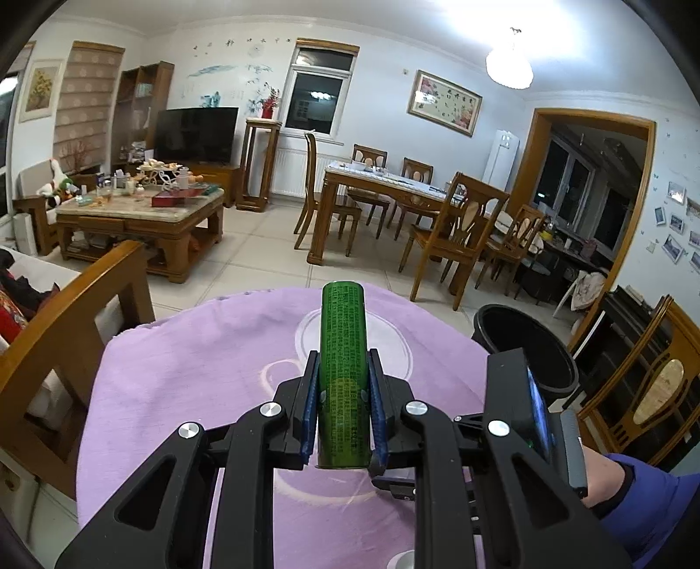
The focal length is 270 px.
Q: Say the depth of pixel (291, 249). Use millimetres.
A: Around 2229 millimetres.
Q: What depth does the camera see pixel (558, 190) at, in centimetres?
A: Around 317.0 centimetres.
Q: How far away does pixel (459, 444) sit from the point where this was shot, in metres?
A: Around 0.064 metres.
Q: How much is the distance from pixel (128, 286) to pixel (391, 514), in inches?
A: Around 37.5 inches.
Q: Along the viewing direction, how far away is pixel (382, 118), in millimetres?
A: Around 2832 millimetres.
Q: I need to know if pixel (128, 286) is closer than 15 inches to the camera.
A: No.
